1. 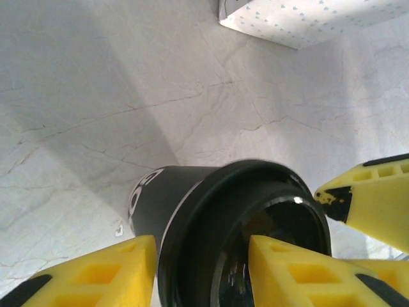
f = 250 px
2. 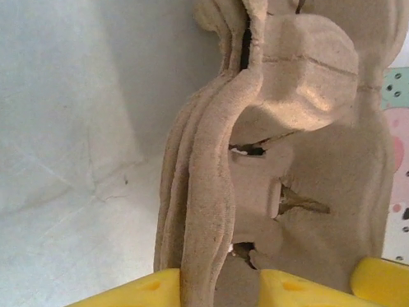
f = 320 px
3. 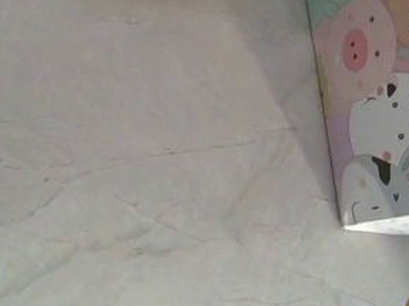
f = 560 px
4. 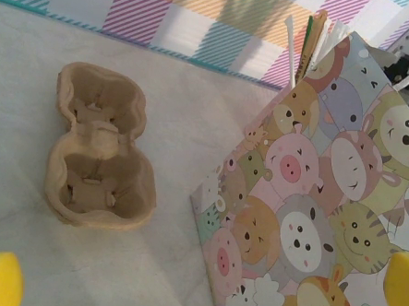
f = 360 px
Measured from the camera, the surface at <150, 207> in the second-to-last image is 29.8 centimetres away.
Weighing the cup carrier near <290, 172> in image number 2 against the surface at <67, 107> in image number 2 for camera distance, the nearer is the surface at <67, 107> in image number 2.
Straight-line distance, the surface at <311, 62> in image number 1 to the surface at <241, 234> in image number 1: 26.9 centimetres.
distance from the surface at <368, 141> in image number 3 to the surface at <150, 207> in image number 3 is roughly 14.2 centimetres
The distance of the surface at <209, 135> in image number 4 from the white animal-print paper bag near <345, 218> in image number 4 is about 31.0 centimetres.
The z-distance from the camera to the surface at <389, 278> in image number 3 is 38.5 centimetres.
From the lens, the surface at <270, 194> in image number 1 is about 9.5 centimetres away.
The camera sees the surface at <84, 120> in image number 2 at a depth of 13.1 centimetres.
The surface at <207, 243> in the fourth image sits 41.3 centimetres from the camera.
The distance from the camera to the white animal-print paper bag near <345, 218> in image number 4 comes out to 27.3 centimetres.
